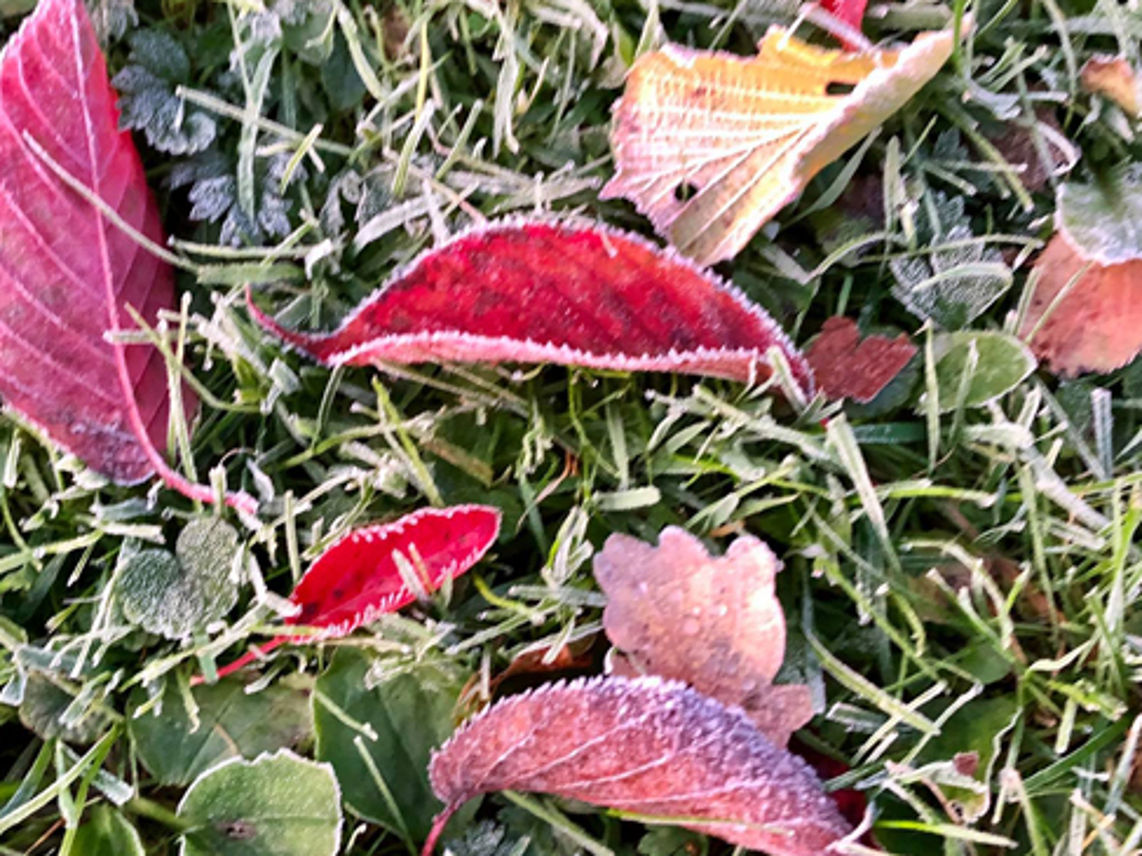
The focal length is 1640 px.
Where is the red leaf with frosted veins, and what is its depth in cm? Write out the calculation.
Pixel: (556, 310)
Edges: (252, 310), (777, 324)
Apparent size = √((777 − 252)² + (324 − 310)²) = 525 px
Physical size ≈ 8.3 cm
Depth = focal length × physical size ÷ apparent size = 1640 × 8.3 ÷ 525 = 25.9 cm
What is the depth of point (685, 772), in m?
0.251
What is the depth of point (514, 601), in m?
0.269
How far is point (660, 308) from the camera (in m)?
0.261
